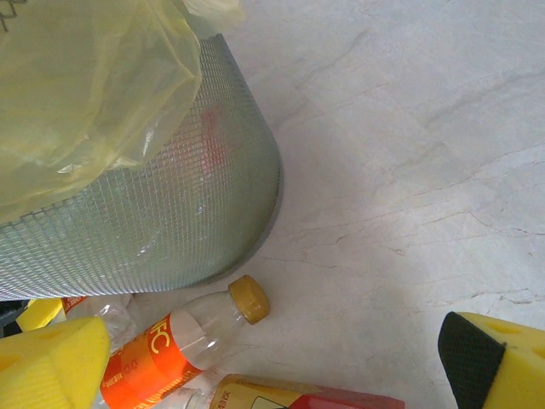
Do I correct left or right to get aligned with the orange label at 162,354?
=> left
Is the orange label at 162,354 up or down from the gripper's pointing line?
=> Down
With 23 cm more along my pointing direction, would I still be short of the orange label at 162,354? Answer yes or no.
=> No
